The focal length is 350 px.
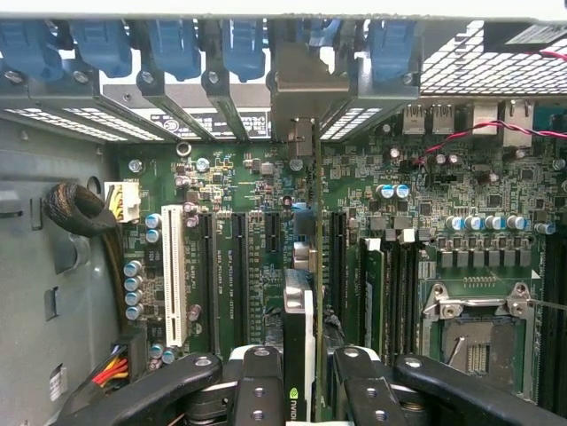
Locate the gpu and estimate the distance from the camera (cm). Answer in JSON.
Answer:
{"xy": [300, 337], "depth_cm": 12.5}

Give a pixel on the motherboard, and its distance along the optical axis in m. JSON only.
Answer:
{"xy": [266, 173], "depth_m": 0.218}

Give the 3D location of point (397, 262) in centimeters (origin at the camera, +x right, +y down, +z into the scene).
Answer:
(7.3, 2.9, 22.2)

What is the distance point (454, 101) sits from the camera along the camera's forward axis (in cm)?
19.2

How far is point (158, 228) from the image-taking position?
21.6 cm

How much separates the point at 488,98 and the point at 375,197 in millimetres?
82

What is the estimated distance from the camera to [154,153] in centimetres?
21.6

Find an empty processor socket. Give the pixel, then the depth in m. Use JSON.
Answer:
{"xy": [479, 342], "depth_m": 0.230}

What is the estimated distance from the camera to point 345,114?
0.437ft

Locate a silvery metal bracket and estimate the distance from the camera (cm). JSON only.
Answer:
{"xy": [306, 93], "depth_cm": 11.2}

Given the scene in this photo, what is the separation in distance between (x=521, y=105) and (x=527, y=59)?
69 mm

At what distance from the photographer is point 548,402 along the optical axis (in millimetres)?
234

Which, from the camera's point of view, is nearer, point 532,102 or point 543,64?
point 543,64

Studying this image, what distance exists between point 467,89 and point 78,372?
25.0cm

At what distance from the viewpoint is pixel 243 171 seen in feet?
0.72

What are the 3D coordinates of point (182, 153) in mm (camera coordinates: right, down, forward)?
(-62, -40, 217)

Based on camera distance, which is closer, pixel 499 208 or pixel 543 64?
pixel 543 64

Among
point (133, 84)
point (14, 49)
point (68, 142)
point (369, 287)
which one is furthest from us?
point (369, 287)

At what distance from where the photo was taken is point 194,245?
0.22 meters

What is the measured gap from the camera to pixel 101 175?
0.685ft

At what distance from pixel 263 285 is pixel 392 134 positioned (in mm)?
124
